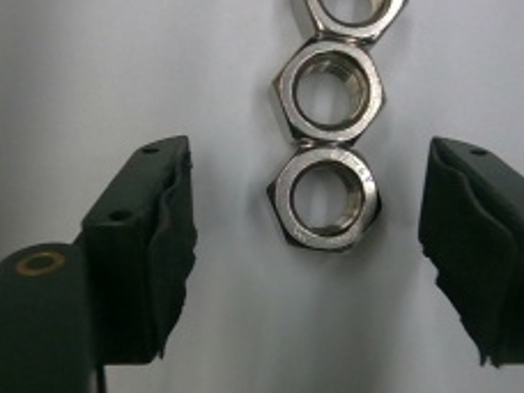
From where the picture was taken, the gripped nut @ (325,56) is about 4.2 inches away.
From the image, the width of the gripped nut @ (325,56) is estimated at 0.9 inches.
